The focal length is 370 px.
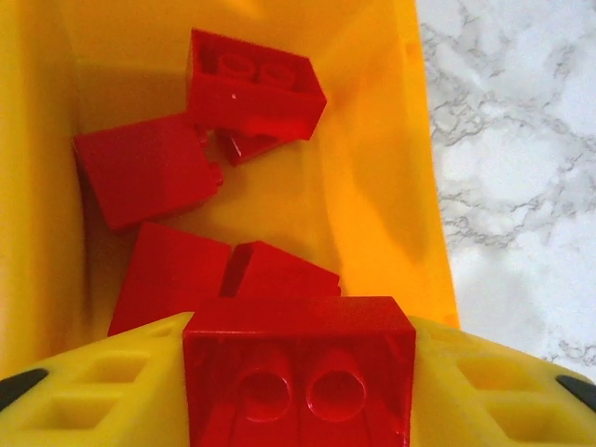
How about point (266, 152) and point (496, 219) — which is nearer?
point (266, 152)

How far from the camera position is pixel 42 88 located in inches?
3.53

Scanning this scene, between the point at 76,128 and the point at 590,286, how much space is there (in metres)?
0.34

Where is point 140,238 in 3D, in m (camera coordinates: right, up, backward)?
(-0.052, -0.006, -0.121)

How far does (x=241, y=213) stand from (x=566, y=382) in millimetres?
131

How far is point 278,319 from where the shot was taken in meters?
0.08

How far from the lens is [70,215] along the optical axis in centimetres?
11.0

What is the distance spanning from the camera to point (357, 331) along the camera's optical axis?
73 millimetres

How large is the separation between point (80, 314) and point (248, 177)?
87 mm

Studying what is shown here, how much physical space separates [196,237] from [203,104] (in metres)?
0.05

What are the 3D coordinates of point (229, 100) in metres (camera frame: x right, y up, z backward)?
(-0.023, 0.042, -0.127)

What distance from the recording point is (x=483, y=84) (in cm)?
24.5

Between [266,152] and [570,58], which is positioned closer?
[266,152]

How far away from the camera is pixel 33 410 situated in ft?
0.18

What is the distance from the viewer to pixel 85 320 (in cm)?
12.3

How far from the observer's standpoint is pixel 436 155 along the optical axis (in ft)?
0.73

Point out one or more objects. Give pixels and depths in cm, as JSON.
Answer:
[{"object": "red lego", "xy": [298, 368], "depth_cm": 7.4}]

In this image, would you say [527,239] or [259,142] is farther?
[527,239]
